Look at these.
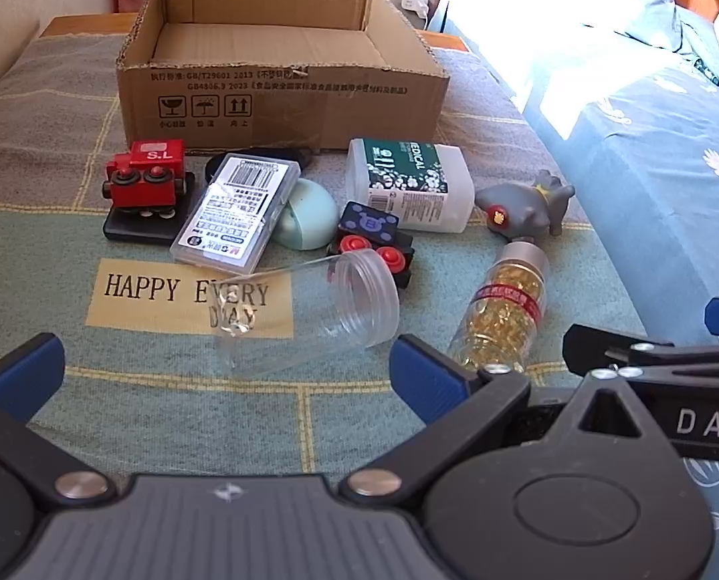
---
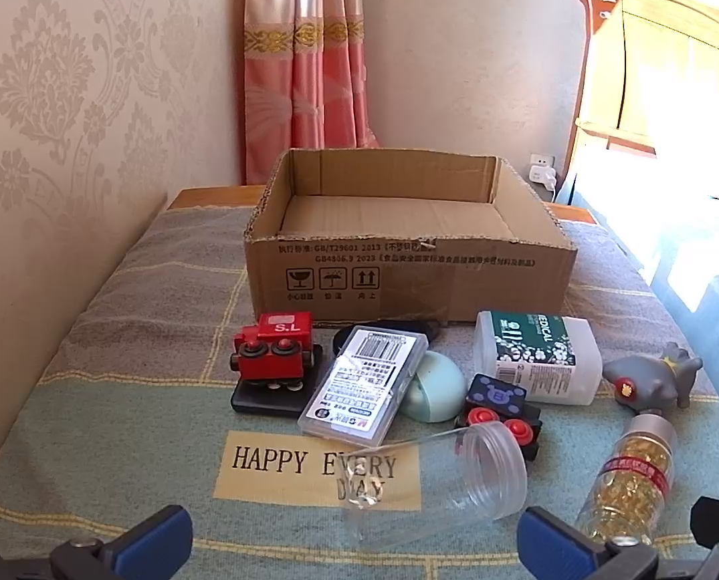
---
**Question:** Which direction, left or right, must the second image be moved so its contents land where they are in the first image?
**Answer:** left

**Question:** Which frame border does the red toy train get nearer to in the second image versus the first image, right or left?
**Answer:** right

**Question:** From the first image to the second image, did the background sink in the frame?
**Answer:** yes

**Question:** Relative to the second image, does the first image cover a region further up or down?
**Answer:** down

